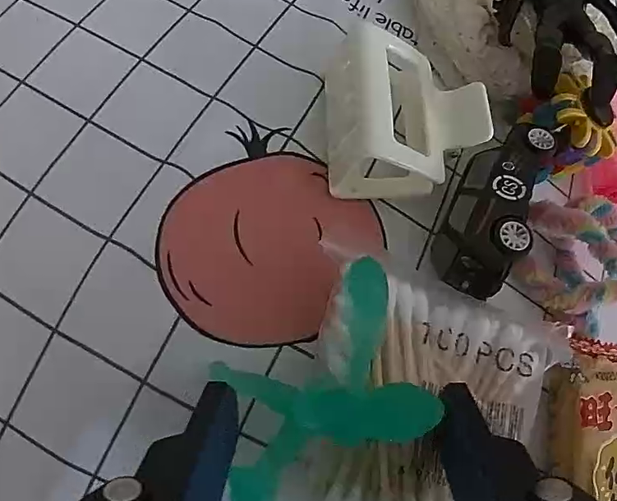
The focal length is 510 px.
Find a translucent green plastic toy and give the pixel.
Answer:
[360, 294]

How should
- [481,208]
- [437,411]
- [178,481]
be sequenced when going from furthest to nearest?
[481,208]
[437,411]
[178,481]

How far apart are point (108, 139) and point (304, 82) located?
6.9 cm

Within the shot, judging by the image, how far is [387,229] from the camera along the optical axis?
0.163m

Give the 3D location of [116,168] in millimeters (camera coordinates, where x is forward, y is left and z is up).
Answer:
(139, 56, 24)

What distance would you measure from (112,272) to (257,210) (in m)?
0.046

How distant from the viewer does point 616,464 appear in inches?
5.30

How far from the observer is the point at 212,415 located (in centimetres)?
9.8

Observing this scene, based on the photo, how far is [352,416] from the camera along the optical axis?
0.104m

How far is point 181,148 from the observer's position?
147 millimetres

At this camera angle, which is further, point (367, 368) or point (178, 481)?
point (367, 368)

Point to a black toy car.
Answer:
[487,220]

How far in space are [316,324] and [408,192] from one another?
1.97 inches

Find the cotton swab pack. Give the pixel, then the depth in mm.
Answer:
[467, 360], 126 mm

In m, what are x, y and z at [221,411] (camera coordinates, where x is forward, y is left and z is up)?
(0.102, 0.019, -0.034)

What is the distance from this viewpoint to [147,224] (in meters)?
0.137

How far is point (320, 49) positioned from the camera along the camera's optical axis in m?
0.176

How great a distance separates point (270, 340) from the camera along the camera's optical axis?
0.139 m

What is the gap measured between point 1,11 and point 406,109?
0.479ft

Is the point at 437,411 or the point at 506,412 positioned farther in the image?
the point at 506,412
